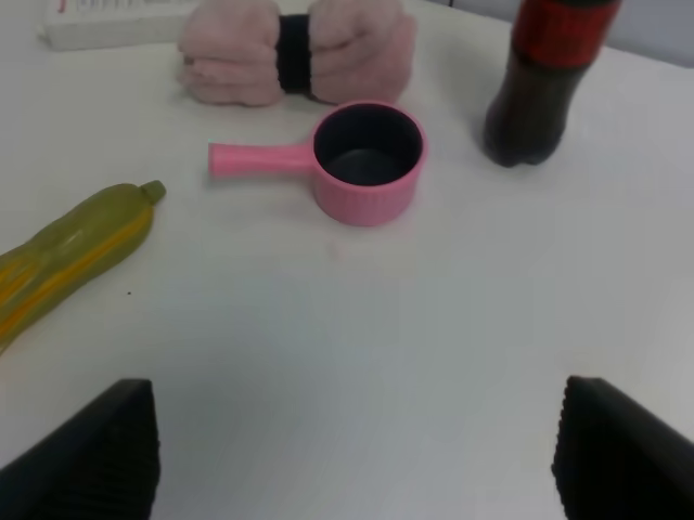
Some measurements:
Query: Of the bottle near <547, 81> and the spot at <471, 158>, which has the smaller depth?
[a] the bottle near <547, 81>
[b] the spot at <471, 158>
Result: [a]
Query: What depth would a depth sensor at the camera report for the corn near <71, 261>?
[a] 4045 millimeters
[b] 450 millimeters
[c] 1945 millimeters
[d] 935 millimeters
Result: [b]
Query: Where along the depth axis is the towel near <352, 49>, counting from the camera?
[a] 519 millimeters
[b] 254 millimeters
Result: [a]
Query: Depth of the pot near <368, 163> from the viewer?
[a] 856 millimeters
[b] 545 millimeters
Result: [b]
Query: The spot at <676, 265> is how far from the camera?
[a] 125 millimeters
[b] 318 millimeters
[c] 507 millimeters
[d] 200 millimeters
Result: [c]
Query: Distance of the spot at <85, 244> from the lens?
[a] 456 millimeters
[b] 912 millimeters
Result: [a]
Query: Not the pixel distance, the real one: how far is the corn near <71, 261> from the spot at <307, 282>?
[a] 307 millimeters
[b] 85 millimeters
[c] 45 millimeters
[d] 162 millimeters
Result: [d]
